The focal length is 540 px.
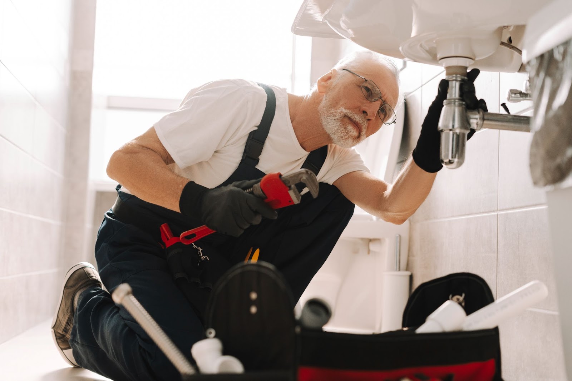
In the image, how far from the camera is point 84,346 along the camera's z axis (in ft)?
3.92

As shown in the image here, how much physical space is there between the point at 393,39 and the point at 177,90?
2.15m

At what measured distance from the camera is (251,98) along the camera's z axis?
1273mm

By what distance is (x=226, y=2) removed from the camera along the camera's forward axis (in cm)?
294

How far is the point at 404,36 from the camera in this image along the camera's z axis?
0.94 metres

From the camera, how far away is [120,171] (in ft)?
3.65

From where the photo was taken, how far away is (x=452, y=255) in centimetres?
155

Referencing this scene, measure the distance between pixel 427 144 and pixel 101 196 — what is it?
89.7 inches

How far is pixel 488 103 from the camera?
4.48ft

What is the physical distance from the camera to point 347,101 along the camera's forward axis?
130cm

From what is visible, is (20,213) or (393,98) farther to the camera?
(20,213)

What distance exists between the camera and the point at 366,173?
1.43m

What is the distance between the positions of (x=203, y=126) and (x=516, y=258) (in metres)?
0.75

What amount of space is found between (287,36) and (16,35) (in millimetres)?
1640

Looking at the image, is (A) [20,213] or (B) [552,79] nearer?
(B) [552,79]

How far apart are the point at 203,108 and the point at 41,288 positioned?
1.48 m

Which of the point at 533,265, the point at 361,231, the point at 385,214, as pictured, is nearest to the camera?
the point at 533,265

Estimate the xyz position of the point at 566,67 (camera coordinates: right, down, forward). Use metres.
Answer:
(0.32, -0.14, 0.62)

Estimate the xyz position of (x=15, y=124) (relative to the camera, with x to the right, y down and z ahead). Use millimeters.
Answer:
(-884, -216, 1769)

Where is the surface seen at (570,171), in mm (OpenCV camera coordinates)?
(329, -22, 627)

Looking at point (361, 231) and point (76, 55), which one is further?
point (76, 55)

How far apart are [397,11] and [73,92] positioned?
2.24 m

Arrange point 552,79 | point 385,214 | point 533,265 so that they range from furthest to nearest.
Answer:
point 385,214
point 533,265
point 552,79
